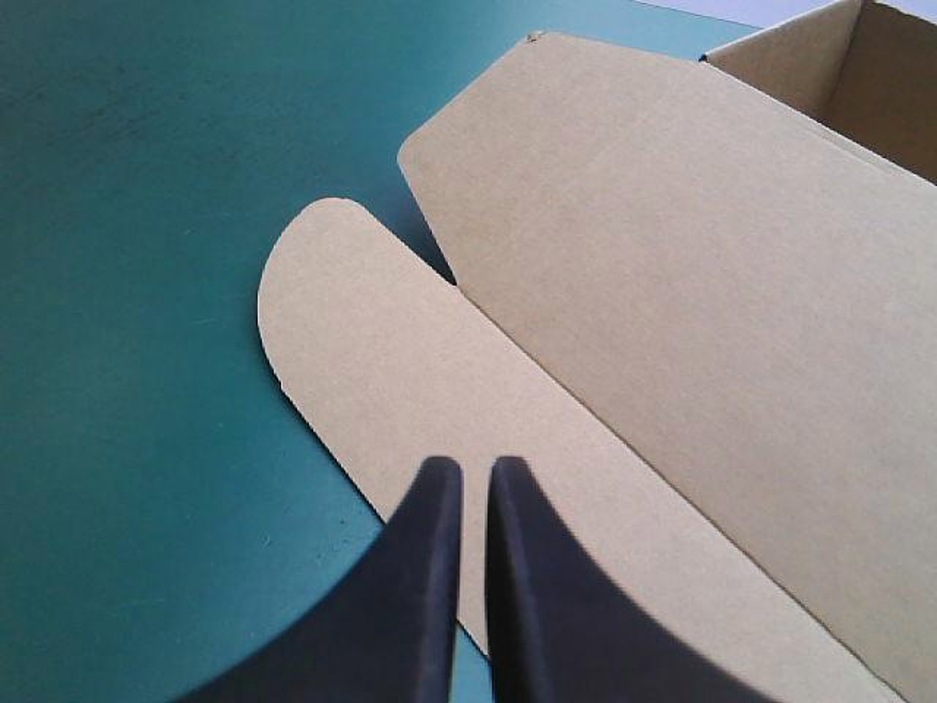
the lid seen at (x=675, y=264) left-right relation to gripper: Right
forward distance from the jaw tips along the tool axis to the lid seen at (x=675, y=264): 23.1 cm
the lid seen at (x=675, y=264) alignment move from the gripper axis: Right: 9.8 cm and down: 2.6 cm
